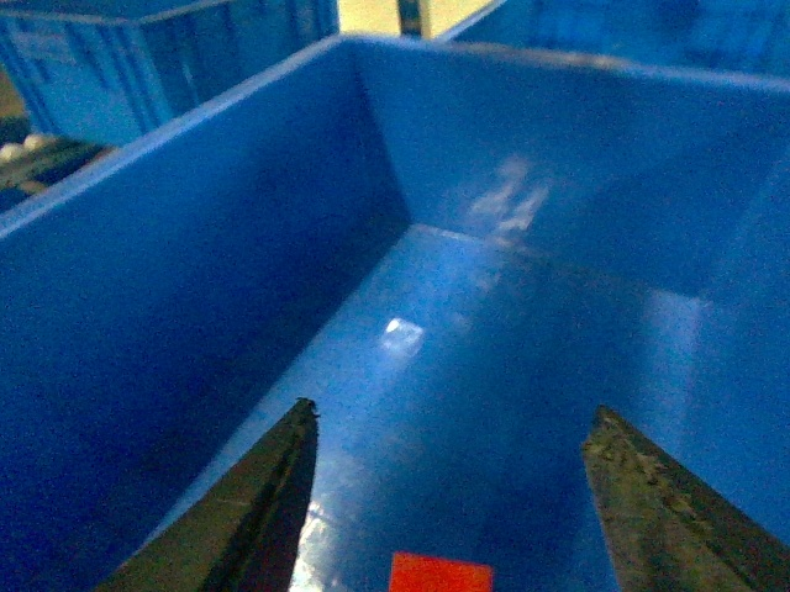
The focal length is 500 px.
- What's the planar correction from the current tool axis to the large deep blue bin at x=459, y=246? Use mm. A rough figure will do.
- Right by 36 millimetres, then down by 113 millimetres
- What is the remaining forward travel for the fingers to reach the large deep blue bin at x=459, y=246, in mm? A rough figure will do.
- ~355 millimetres
